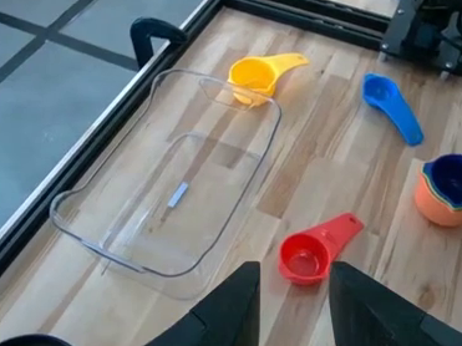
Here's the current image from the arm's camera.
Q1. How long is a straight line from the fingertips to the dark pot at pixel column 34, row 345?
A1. 336 millimetres, roughly.

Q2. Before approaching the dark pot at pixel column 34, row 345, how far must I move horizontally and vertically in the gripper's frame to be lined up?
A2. It's 212 millimetres left and 175 millimetres down.

